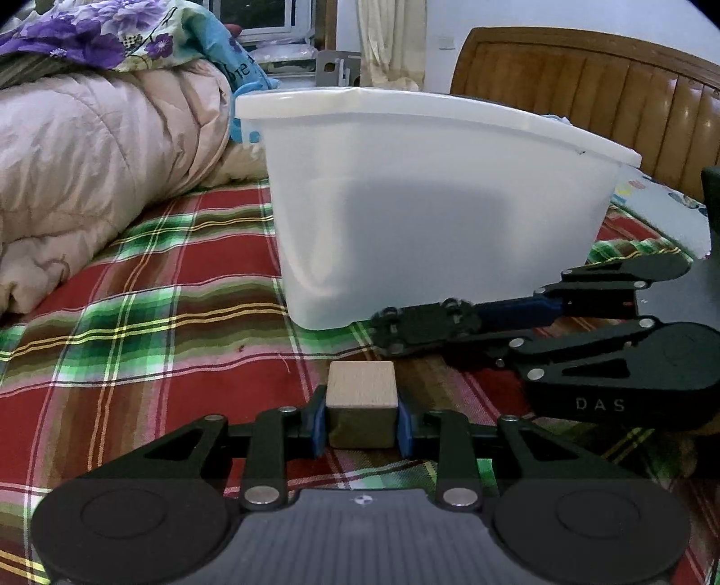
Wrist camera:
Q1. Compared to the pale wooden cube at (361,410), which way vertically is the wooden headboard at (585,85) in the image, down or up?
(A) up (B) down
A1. (A) up

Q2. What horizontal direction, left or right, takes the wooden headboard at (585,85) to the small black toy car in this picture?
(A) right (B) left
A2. (B) left

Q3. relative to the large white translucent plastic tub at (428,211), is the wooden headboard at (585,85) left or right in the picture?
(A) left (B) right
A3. (B) right

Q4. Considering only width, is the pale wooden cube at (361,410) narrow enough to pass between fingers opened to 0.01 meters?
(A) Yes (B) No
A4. (B) No

